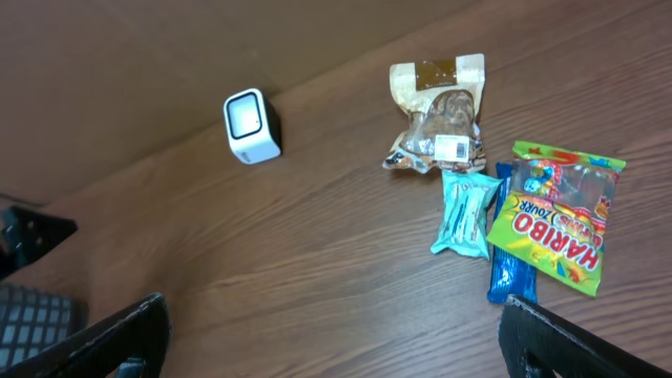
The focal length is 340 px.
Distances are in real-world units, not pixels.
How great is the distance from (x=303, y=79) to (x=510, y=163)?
45.5 centimetres

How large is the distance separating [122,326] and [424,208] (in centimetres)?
49.4

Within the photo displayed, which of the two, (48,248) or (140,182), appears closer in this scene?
(48,248)

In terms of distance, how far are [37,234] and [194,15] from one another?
422 millimetres

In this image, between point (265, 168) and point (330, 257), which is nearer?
point (330, 257)

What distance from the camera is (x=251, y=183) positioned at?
0.689m

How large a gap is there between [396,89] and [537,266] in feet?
1.149

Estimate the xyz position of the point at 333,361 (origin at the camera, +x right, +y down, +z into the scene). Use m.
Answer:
(0.001, 0.254, 0.494)

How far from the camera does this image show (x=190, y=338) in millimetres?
603

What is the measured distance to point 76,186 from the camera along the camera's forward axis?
936mm

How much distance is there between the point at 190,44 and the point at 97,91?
232mm

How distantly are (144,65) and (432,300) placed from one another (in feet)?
2.191

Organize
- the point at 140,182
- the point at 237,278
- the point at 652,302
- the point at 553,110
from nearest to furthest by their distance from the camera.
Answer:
the point at 652,302, the point at 553,110, the point at 237,278, the point at 140,182

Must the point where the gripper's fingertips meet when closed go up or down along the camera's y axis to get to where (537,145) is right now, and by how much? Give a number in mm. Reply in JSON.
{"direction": "up", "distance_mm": 90}

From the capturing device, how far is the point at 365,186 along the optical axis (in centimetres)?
58.4

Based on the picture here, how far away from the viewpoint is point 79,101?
2.304ft

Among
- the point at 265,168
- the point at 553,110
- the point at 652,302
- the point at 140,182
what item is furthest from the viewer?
the point at 140,182

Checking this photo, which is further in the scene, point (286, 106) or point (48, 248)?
point (286, 106)

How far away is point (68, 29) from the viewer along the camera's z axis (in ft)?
1.882

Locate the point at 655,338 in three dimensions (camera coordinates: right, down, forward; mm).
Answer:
(355, 166, 372)

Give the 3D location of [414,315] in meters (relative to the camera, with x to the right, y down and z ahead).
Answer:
(0.114, 0.180, 0.476)

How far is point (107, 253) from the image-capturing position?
778 millimetres

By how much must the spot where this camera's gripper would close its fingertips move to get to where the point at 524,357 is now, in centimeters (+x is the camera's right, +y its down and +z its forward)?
(4.7, 0.7, -1.2)

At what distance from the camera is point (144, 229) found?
0.760 m

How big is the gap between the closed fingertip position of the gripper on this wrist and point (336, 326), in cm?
45.2

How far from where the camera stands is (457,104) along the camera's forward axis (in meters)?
0.547

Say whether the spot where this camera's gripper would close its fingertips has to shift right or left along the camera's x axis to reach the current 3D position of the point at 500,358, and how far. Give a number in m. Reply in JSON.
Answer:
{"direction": "right", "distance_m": 0.208}
